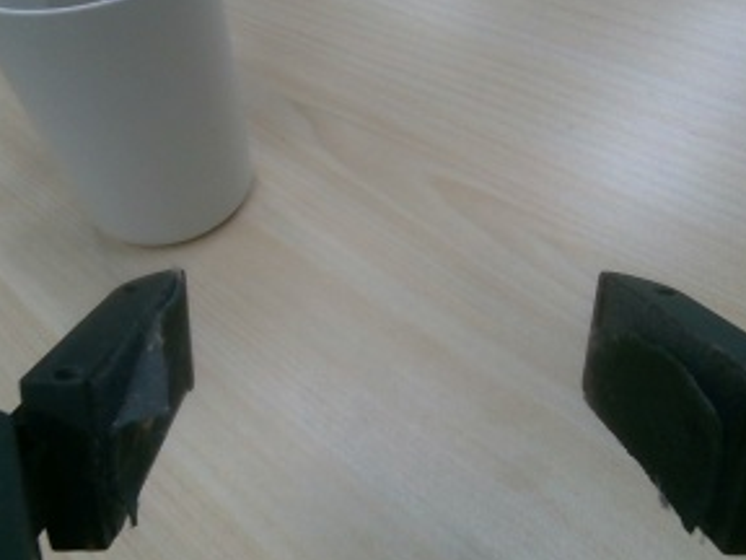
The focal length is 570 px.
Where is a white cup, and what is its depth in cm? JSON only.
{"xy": [117, 63], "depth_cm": 16.0}
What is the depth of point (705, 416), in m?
0.071
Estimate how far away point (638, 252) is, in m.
0.207
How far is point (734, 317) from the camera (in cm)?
18.8
